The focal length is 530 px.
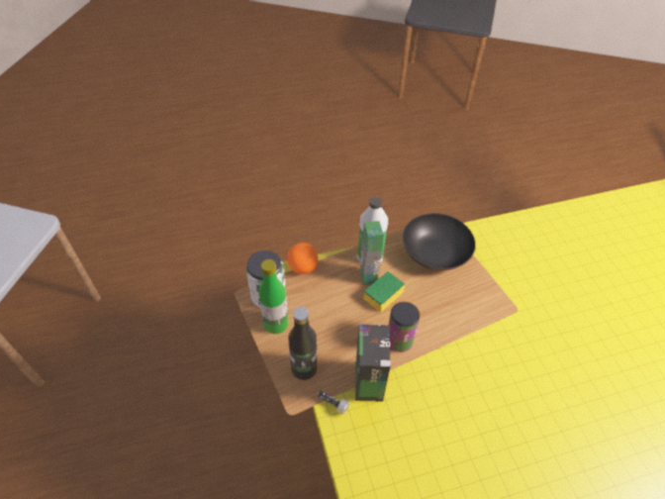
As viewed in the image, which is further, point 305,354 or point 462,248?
point 462,248

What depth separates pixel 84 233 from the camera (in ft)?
7.773

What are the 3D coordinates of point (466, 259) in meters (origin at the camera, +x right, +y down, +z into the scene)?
(0.348, 0.027, 1.376)

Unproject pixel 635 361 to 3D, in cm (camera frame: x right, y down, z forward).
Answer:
(70.9, 26.3, 123.5)

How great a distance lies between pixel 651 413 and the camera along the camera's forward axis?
3.794ft

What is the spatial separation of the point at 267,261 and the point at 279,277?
131 mm

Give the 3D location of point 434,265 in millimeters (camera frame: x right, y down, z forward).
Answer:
(271, 43, 1400)

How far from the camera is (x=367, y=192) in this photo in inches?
100.61

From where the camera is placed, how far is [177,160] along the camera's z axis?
268.1 cm

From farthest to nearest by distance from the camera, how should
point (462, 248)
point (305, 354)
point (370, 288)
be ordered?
point (462, 248)
point (370, 288)
point (305, 354)

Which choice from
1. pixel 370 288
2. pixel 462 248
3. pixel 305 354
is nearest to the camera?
pixel 305 354

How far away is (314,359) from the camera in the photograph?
3.763 feet

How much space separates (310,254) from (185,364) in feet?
2.947

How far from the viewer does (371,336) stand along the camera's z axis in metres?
1.077

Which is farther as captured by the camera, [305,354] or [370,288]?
[370,288]

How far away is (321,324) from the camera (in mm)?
1288

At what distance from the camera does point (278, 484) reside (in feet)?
5.596

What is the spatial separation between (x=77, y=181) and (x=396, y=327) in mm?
2030

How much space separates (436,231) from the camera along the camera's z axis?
4.811 ft

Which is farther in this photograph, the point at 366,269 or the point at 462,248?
the point at 462,248

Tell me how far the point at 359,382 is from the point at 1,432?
1414 mm

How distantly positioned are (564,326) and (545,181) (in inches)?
59.34

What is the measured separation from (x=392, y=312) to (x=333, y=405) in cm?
23.7
